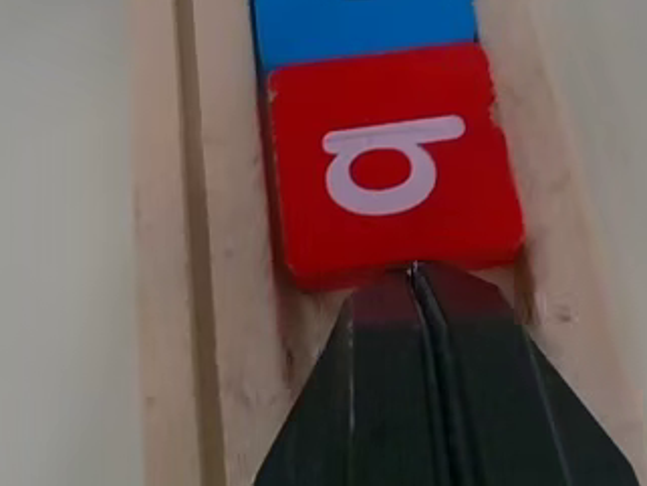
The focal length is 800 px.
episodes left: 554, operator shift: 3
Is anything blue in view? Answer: Yes, there is a blue block at the top.
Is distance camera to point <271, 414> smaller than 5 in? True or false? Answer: true
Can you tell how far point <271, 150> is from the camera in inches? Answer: 4.3
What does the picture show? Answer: A dark gripper points at a red block with a pale letter on it, sitting next to a blue block in a light wooden channel.
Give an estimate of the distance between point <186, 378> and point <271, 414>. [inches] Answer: 0.5
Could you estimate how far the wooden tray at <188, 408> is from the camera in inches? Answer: 3.9
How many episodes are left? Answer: 554 episodes
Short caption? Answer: Gripper at a red letter block
